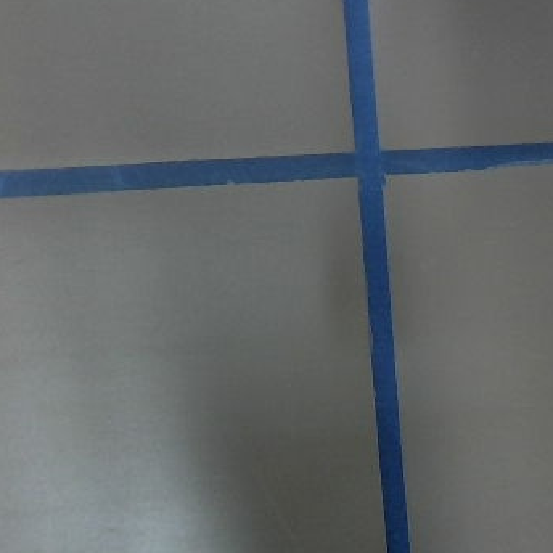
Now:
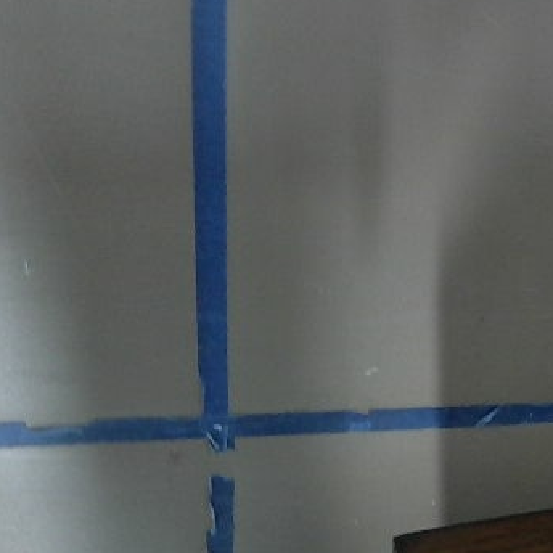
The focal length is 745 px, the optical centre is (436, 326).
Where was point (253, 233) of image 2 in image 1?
[428, 544]
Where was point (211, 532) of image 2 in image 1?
out of view
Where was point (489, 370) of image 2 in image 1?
out of view
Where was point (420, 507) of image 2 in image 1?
out of view
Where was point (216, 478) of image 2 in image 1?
out of view
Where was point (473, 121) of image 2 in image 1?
out of view
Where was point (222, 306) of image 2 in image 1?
out of view
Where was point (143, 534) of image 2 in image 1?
out of view
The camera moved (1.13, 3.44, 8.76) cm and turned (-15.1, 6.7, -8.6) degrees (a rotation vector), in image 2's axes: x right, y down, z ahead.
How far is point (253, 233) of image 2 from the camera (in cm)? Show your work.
Same point in image 1: (428, 544)
Lens distortion: small
With the camera's turn undone = (428, 544) rotated by (15.1, -6.7, 8.6) degrees = (325, 333)
Disparity in y = 333 - 233 = 100 px
Pixels from centre = 333 - 326 = 7 px
Depth = (focal length · move down - pixels from centre · move ahead) / disparity = (745 · 3.44 - 7 · 8.76) / 100 = (2562.8 - 61.32) / 100 = 2501.48 / 100 = 25.0 cm
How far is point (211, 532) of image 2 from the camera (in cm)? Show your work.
Same point in image 1: out of view, so can't triangulate
Estimated depth ≈ 29.0 cm
